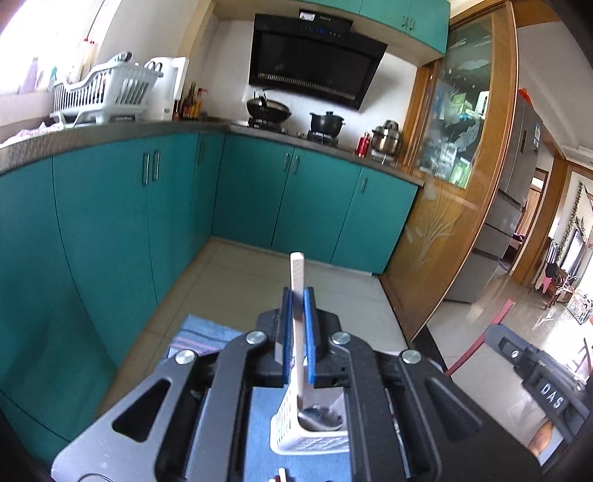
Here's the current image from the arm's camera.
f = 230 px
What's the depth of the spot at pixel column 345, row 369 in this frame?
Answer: roughly 6.6 centimeters
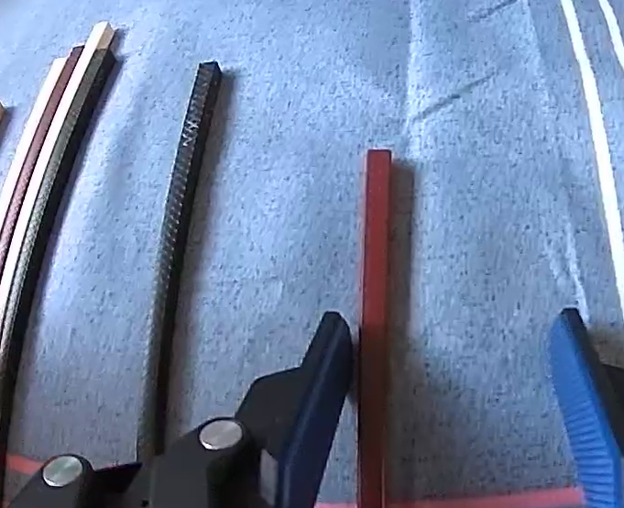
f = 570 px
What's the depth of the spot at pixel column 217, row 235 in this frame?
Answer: roughly 15.5 centimeters
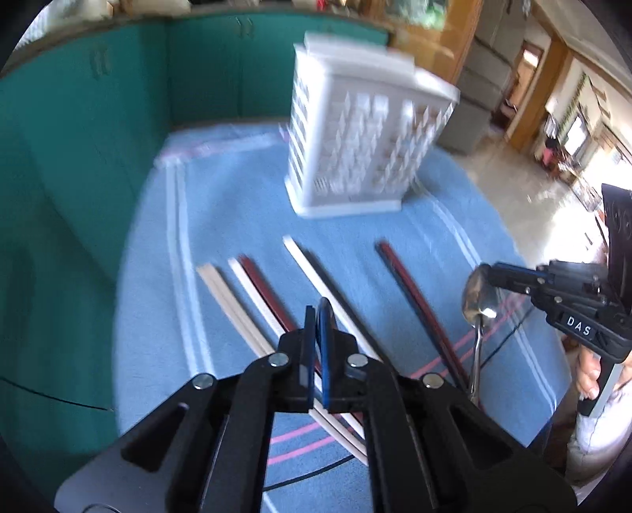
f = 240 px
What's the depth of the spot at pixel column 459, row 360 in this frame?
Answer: roughly 17.9 centimeters
